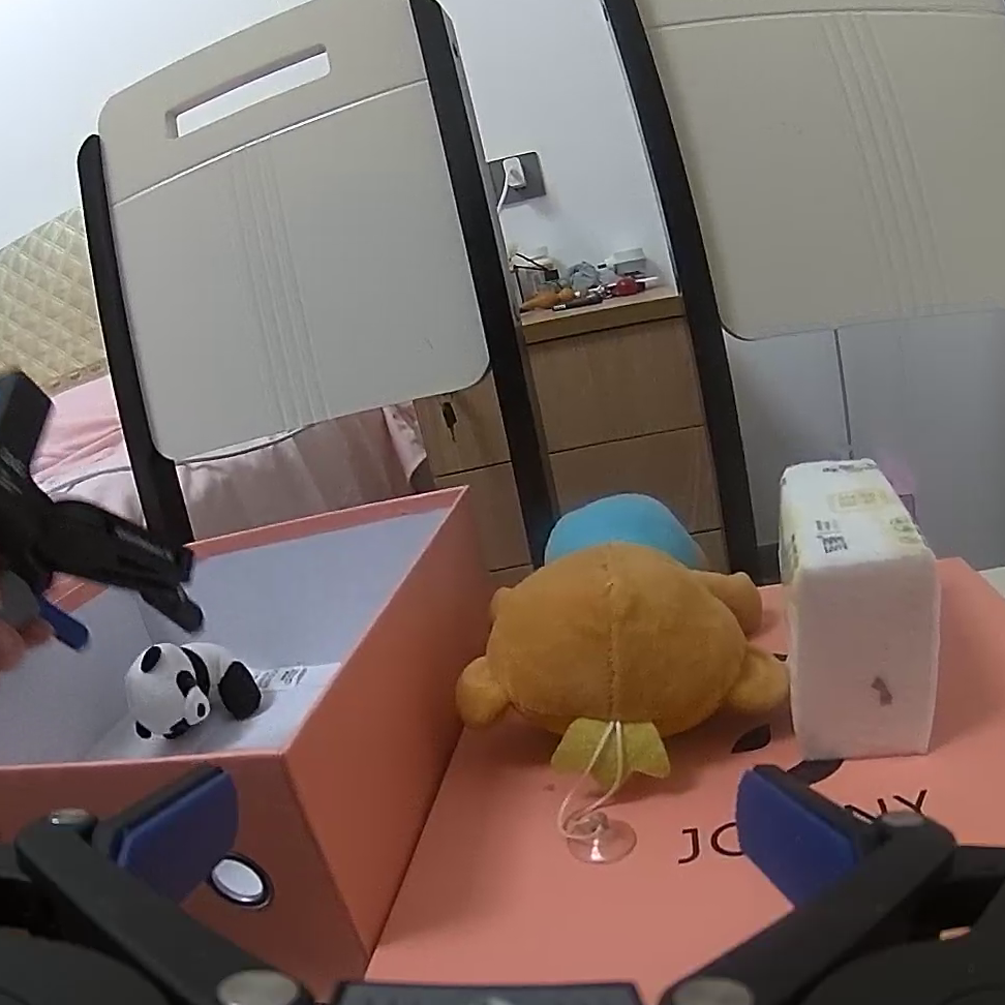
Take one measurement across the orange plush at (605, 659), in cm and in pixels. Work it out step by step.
True span ≈ 12.7 cm
Endpoints: (492, 626), (774, 708)
Apparent span = √((774 − 492)² + (708 − 626)²) = 294 px
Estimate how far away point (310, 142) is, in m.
0.504
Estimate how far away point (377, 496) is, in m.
1.152
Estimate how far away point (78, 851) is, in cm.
7.4
